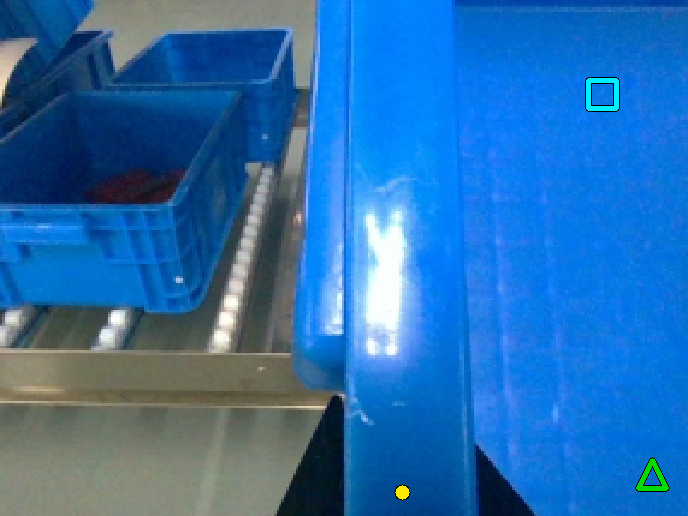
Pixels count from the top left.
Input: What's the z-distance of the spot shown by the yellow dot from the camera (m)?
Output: roughly 0.063 meters
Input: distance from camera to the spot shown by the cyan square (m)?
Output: roughly 0.277 meters
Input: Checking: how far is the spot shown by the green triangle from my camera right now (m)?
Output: roughly 0.215 meters
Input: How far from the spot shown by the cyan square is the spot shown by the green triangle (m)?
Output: roughly 0.174 meters
